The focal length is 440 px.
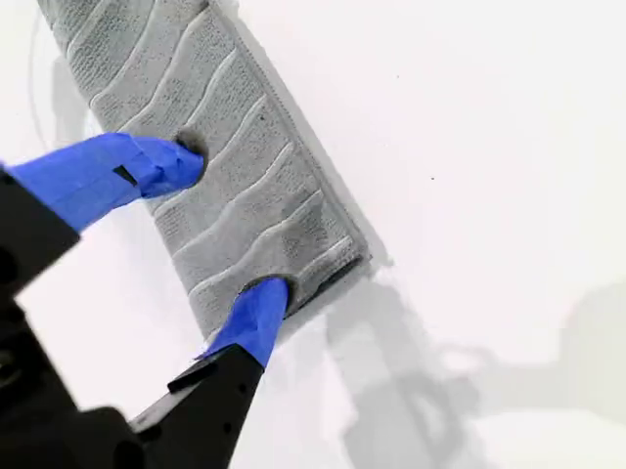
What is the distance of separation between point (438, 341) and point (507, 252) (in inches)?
1.85

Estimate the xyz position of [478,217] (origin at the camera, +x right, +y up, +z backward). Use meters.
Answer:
(0.061, 0.006, -0.167)

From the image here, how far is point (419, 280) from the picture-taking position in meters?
0.18

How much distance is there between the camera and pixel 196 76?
196 mm

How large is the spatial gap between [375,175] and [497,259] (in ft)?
0.19

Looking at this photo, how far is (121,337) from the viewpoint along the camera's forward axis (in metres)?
0.29

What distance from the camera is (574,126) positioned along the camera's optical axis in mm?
145

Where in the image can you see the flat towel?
[236,187]

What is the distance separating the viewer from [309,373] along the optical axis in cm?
22.1

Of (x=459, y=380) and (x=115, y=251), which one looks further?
(x=115, y=251)

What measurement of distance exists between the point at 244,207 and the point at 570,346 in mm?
136

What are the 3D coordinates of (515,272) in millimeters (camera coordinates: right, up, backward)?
(73, -14, -163)

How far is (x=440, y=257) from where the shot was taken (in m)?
0.18

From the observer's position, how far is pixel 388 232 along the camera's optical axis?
0.614ft

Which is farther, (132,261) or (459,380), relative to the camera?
(132,261)

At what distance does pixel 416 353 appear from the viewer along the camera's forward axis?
0.621 ft

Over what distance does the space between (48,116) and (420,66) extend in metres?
0.27
